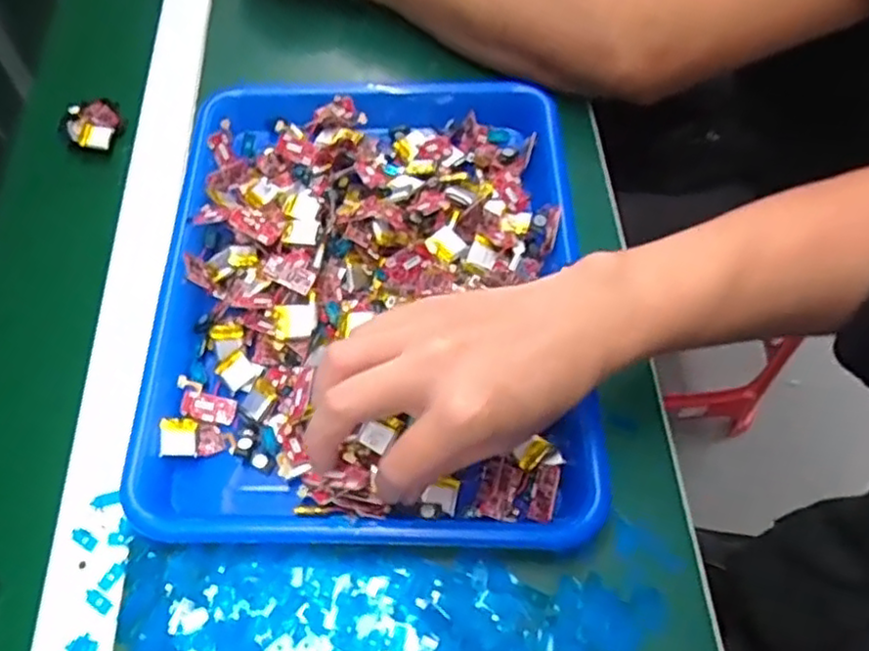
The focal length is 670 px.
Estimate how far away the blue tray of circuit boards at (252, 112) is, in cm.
41.1
